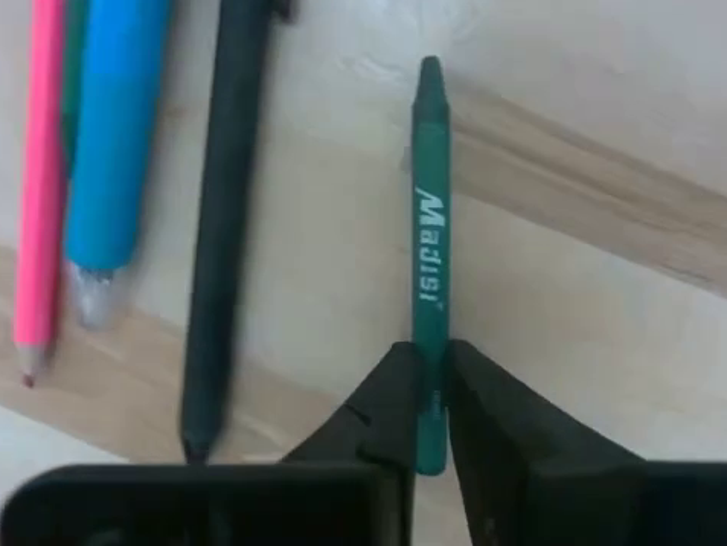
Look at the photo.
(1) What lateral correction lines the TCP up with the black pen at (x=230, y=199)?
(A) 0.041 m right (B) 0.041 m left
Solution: (B)
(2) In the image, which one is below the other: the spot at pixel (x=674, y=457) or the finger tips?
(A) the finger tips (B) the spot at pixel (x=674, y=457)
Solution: (B)
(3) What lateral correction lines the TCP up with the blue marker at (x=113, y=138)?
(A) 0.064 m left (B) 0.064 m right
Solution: (A)
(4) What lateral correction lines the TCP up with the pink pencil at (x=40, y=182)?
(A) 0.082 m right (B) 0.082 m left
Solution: (B)
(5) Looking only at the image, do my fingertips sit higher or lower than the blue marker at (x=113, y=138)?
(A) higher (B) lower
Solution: (B)
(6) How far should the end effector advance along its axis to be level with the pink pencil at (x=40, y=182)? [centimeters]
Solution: 0.8 cm
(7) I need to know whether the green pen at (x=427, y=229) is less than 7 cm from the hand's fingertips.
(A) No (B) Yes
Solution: (B)
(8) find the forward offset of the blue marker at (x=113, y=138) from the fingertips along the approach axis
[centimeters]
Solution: 0.6 cm
